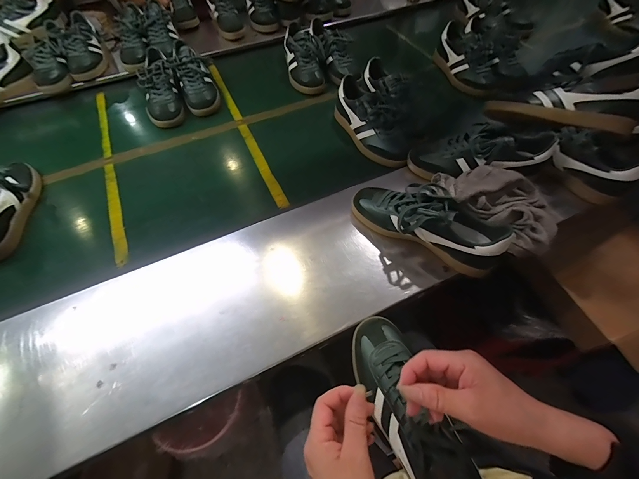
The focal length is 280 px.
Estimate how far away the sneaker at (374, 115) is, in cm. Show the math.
Edge pixels: (334, 107), (411, 139)
Physical span across the view ≈ 20.9 cm
Span in the image = √((411 - 334)² + (139 - 107)²) = 83 px
Distance = focal length × physical span / span in the image = 280 × 20.9 / 83 = 70.5 cm
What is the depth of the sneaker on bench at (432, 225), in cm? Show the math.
Edge pixels: (358, 190), (500, 258)
Physical span across the view ≈ 29.1 cm
Span in the image = √((500 - 358)² + (258 - 190)²) = 157 px
Distance = focal length × physical span / span in the image = 280 × 29.1 / 157 = 51.9 cm
